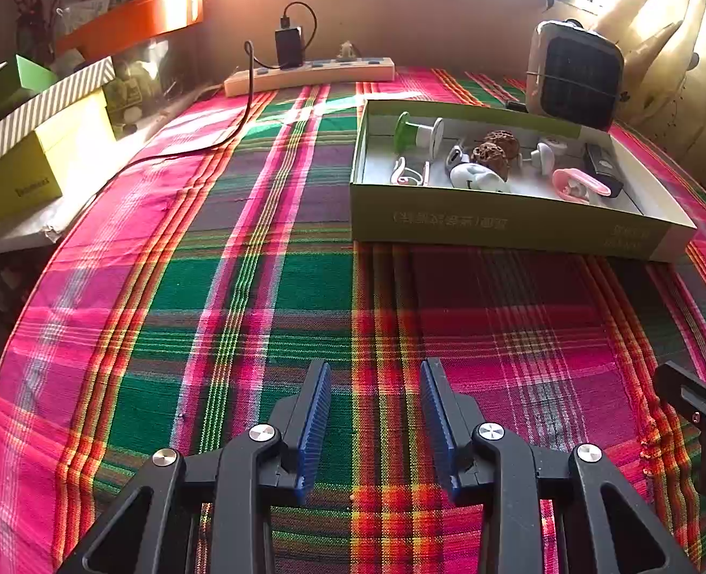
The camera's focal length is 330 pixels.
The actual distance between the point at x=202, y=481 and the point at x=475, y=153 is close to 23 cm.
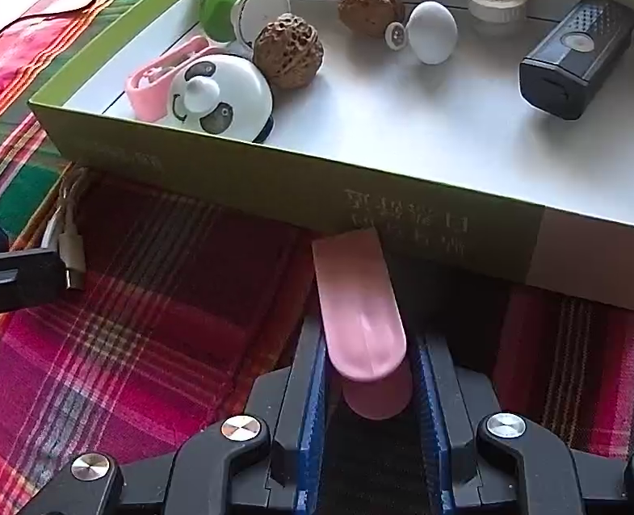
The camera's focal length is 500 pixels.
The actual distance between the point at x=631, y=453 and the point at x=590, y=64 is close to 13 cm.
